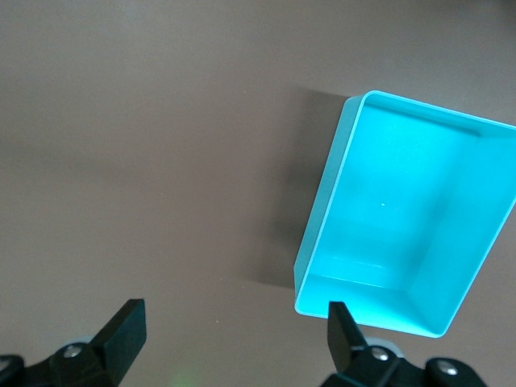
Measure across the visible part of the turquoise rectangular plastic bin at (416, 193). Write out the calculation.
Real span ≈ 24.9 cm
Opposite edges: (316, 196), (493, 242)
Span in the image = √((493 - 316)² + (242 - 196)²) = 183 px
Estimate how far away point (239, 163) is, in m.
0.484
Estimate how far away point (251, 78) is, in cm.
44.6
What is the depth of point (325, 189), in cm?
44.6
